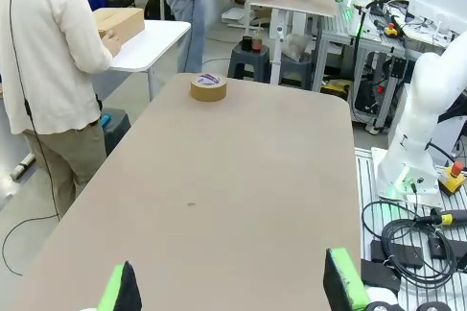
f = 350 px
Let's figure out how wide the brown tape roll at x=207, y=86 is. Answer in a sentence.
For the brown tape roll at x=207, y=86, the width is 10.6 cm.
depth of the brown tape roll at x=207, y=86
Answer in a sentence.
The camera's distance to the brown tape roll at x=207, y=86 comes out to 100.3 cm.
